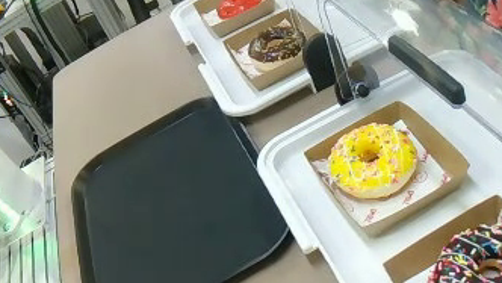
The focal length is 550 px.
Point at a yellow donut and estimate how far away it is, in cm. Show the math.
Location: (374, 158)
Opposite edges: (330, 161), (416, 161)
Apparent size = 416 - 330 = 86 px
True size ≈ 9.2 cm
Distance from the camera = focal length * true size / apparent size = 550 * 9.2 / 86 = 58.8 cm
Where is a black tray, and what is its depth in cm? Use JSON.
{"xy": [176, 214], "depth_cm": 65.3}
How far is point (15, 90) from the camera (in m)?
2.12
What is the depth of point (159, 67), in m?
0.93
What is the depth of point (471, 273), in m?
0.43
